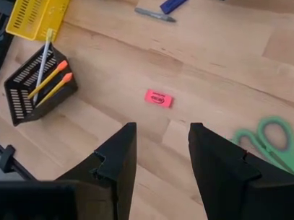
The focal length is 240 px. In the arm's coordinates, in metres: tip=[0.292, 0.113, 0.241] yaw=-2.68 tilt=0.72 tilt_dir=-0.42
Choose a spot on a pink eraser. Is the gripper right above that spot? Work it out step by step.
Pink eraser: at (159, 99)
Where the gripper would land: (238, 132)
Offset right in the picture ≈ -0.118 m
Offset up in the picture ≈ 0.054 m
Picture right, in the arm's axes = (cos(yaw), sin(yaw)) = (cos(-2.68), sin(-2.68)) = (-0.895, -0.445)
Picture up, in the arm's axes = (-sin(yaw), cos(yaw)) = (0.445, -0.895)
Move = offset right × picture right + offset up × picture up = -0.118 × (-0.895, -0.445) + 0.054 × (0.445, -0.895) = (0.130, 0.004) m
New position = tip + move = (0.292, 0.113) + (0.130, 0.004) = (0.422, 0.117) m
Distance to move = √(0.130² + 0.004²) = 0.130 m
Lined up (within 0.02 m)? 0.130 ≥ 0.02, so no
